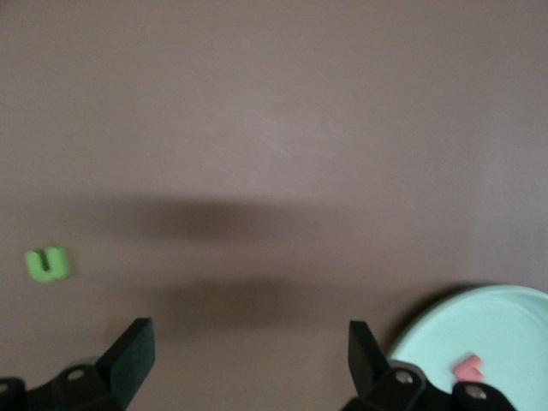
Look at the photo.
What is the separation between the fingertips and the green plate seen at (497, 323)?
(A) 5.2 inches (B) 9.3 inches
B
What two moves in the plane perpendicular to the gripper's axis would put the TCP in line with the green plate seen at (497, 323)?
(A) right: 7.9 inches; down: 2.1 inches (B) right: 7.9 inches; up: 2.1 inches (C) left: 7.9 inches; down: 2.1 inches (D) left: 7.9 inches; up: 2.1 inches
A
